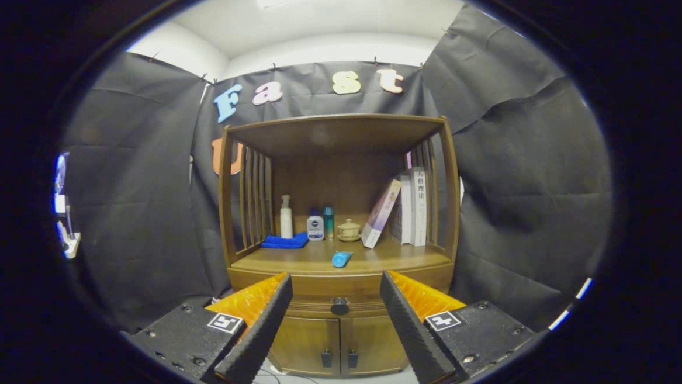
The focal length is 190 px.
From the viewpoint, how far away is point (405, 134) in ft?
1.588

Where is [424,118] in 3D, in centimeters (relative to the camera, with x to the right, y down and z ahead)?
(19.9, -20.3, 38.4)

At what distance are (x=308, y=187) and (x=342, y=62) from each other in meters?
1.422

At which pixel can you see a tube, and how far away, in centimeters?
(342, 258), 39.4 centimeters

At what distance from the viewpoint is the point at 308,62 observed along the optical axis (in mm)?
1267

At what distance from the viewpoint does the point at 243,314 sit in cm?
7.2

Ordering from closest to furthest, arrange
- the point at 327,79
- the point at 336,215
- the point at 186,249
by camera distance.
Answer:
1. the point at 336,215
2. the point at 186,249
3. the point at 327,79

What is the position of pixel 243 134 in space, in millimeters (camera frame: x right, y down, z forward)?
(-247, -173, 413)

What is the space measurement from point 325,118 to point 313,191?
1.240ft

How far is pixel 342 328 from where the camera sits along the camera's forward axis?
12.40 inches

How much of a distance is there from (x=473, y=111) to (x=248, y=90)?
1555 mm

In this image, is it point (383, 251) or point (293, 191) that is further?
point (293, 191)

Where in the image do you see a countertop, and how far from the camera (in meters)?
(402, 257), 0.424 meters

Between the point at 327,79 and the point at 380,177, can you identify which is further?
the point at 327,79

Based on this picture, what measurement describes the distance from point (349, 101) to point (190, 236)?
1535 millimetres

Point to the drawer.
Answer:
(338, 306)

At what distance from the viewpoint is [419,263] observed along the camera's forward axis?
0.368m

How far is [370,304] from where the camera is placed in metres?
0.334

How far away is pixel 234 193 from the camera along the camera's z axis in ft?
3.244

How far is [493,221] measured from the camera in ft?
2.159

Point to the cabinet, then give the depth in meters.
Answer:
[337,338], 0.311 meters
